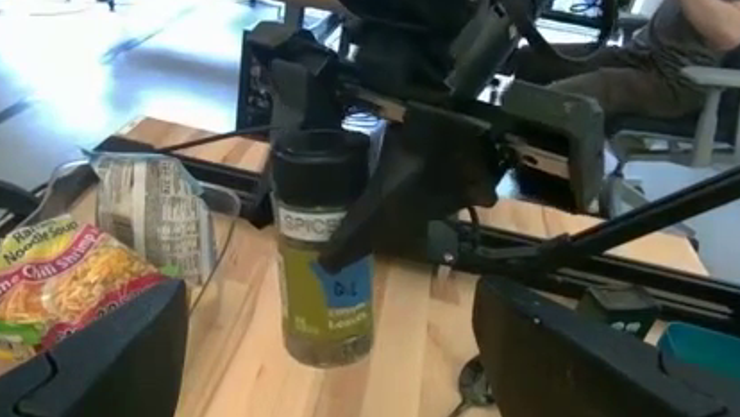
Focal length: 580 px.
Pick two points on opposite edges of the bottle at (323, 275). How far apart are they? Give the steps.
True span: about 10.6 cm
Edges: (319, 131), (326, 366)
Apparent span = sqrt((326 - 319)^2 + (366 - 131)^2) = 235 px
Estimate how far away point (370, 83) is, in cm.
26.8
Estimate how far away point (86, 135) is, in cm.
262.2
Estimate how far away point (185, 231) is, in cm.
48.7
